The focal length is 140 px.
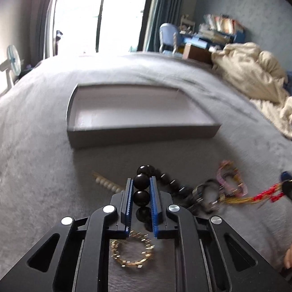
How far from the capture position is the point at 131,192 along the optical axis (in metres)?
0.102

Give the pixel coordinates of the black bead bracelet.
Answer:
[142,198]

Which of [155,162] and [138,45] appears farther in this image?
[138,45]

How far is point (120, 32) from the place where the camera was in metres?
1.877

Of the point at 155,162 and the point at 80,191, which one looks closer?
the point at 80,191

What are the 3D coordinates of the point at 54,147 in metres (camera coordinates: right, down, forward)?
(-0.141, 0.002, 0.181)

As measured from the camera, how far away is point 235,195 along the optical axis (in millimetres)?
171

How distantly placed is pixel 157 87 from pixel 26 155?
0.351 meters

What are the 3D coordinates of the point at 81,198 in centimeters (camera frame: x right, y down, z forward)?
(-7.3, 5.9, 13.6)

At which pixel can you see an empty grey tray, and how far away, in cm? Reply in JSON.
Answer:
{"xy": [142, 134], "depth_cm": 20.7}

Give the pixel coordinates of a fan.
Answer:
(13, 60)

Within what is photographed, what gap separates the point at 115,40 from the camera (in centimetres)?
199.6

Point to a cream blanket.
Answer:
[254,74]

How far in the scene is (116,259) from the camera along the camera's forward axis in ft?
0.300

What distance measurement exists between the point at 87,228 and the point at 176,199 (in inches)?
4.77

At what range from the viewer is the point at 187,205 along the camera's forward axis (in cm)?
14.8

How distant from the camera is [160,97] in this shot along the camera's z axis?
37.1 centimetres

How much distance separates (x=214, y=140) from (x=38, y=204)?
1.073 ft

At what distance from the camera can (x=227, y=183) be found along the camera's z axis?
0.636ft

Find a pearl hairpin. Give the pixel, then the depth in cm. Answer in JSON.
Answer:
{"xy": [106, 183], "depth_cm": 15.7}

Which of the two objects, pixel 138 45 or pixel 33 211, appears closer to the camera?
pixel 33 211

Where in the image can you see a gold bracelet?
(115, 251)

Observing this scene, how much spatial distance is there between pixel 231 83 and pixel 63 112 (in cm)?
116.5
